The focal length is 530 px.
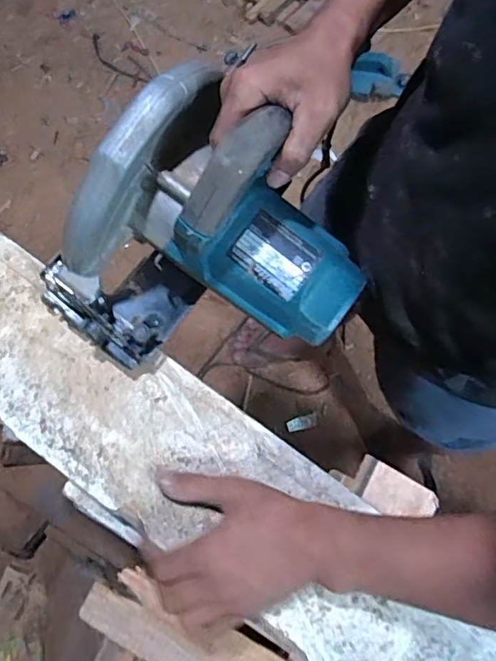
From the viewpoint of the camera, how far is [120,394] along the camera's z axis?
0.485 metres

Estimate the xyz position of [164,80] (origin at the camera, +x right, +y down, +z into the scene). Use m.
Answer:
(-0.060, -0.181, 0.353)

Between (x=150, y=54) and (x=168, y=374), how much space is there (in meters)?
1.583

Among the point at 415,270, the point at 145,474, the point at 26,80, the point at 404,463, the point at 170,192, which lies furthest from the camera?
the point at 26,80

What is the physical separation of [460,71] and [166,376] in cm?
33.7

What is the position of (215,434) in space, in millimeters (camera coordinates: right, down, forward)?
(-32, 88, 497)

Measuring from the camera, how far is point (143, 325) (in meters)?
0.463

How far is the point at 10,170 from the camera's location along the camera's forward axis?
5.045 feet

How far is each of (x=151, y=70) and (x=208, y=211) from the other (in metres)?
1.608

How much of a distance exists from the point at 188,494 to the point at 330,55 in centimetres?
36.5

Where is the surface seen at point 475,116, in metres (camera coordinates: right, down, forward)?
(0.126, -0.121, 0.295)

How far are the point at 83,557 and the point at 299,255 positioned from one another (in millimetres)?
1100

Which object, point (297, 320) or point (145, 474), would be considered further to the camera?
point (145, 474)

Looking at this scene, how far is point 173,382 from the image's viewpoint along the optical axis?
49.2cm

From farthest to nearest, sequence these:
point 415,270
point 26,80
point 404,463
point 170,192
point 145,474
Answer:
point 26,80 → point 404,463 → point 145,474 → point 415,270 → point 170,192

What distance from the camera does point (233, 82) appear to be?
1.124ft

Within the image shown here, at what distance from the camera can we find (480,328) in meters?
0.421

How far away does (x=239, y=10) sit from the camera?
5.581ft

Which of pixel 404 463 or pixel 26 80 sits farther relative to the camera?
pixel 26 80

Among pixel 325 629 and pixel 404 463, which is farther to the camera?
pixel 404 463

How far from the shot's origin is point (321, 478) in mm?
507

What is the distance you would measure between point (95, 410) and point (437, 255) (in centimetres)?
31.4

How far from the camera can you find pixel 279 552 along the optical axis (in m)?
0.449
